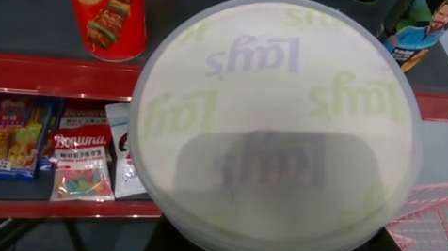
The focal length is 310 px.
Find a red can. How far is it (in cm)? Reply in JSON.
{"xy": [108, 9], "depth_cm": 26.5}
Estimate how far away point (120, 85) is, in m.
0.33
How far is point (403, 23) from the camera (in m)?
0.34
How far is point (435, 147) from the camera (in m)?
1.62
